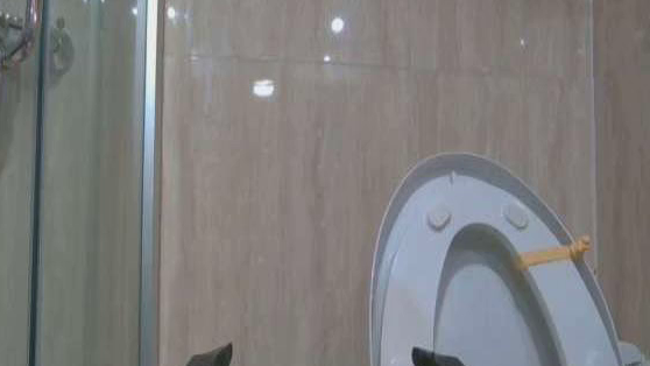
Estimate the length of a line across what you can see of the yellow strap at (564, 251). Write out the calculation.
Physical size ≈ 10.7 cm
Opposite edges: (518, 264), (590, 244)
Size in the image = sqrt((590 - 518)^2 + (264 - 244)^2) = 75 px
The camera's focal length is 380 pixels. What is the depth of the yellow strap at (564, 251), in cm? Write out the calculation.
Distance = focal length * physical size / size in the image = 380 * 10.7 / 75 = 54.2 cm
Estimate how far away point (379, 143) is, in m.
0.868
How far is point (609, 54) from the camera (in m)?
0.912
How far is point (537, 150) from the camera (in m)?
0.882
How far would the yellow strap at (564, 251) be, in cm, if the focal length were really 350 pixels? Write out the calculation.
Distance = focal length * physical size / size in the image = 350 * 10.7 / 75 = 49.9 cm
